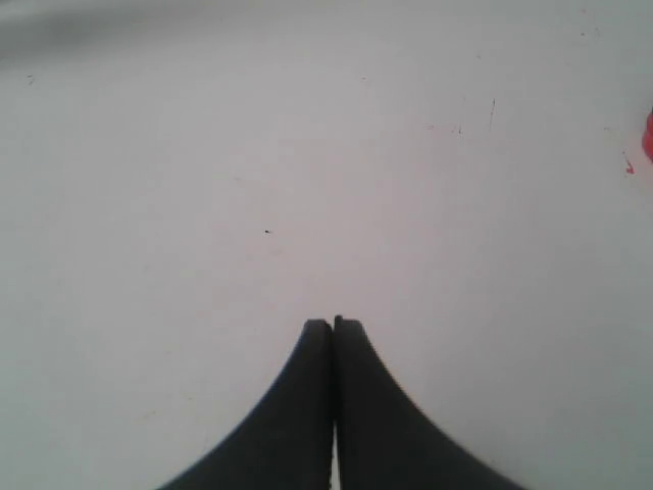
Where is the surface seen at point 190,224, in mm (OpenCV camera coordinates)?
(-88, 1, 328)

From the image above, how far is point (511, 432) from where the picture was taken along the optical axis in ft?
0.722

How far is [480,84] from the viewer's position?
40.2cm

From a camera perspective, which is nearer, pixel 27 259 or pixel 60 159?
pixel 27 259

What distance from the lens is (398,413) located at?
3.05 inches

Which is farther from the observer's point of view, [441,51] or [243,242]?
[441,51]

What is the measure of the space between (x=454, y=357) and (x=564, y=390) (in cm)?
4.9

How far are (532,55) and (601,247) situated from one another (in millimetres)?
204

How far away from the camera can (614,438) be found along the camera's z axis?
21.5cm

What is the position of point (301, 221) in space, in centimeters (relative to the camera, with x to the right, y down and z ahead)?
(-1.5, -0.1, 32.2)

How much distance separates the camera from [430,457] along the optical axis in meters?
0.066

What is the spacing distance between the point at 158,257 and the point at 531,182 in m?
0.241

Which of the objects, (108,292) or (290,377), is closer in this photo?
(290,377)

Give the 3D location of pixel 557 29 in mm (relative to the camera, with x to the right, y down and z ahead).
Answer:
(203, -169, 443)

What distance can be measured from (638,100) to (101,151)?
1.318 feet

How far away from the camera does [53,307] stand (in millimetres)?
291

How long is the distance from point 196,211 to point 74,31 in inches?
11.90

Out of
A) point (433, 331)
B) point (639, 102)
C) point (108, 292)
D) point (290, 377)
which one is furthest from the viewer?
point (639, 102)

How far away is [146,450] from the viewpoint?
231 millimetres

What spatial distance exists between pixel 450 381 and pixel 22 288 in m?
0.250

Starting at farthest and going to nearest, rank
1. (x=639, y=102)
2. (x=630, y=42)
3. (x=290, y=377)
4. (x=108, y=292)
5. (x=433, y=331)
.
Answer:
(x=630, y=42) > (x=639, y=102) > (x=108, y=292) > (x=433, y=331) > (x=290, y=377)

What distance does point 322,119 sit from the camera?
39.0 centimetres

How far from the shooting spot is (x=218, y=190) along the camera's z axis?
348 mm
